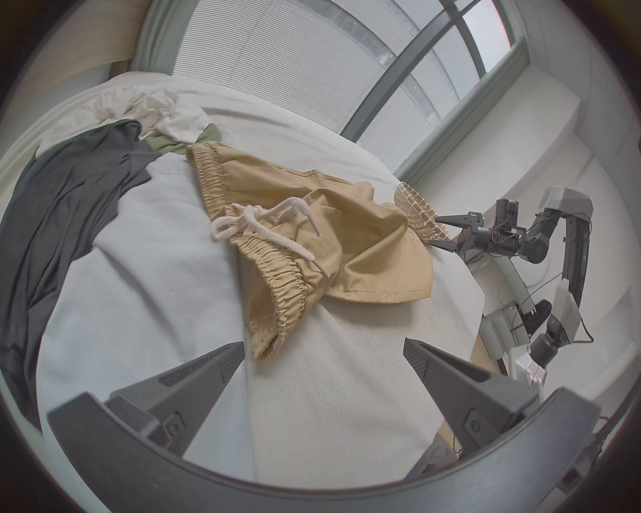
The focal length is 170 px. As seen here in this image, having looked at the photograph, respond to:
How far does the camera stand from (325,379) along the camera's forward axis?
14.0 centimetres

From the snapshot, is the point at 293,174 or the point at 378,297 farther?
the point at 293,174

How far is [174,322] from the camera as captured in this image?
0.09 meters

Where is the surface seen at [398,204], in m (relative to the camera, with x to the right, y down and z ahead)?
(0.265, -0.174, 0.538)

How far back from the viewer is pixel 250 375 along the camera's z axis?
0.11 metres

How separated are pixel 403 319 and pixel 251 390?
0.24 meters

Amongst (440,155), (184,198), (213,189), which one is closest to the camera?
(184,198)

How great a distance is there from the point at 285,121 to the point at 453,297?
0.86m

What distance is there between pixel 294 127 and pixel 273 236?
2.136 ft

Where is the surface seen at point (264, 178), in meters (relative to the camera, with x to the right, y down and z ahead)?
(-0.065, -0.093, 0.189)

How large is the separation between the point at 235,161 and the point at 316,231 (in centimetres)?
13.7

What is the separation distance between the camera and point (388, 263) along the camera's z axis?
0.26m

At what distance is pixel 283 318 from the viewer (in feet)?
0.35

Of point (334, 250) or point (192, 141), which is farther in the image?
point (192, 141)

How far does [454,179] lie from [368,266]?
2135 millimetres

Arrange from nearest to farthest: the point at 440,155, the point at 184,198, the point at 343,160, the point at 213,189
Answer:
the point at 184,198, the point at 213,189, the point at 343,160, the point at 440,155

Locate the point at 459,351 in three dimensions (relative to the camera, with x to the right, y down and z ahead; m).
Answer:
(0.317, 0.215, 0.293)

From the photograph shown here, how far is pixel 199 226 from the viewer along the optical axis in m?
0.15

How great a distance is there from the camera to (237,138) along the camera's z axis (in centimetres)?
31.1

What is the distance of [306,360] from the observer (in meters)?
0.14

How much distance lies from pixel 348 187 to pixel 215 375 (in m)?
0.45

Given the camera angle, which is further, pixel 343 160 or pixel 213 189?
pixel 343 160

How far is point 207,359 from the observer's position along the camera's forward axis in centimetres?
6.2
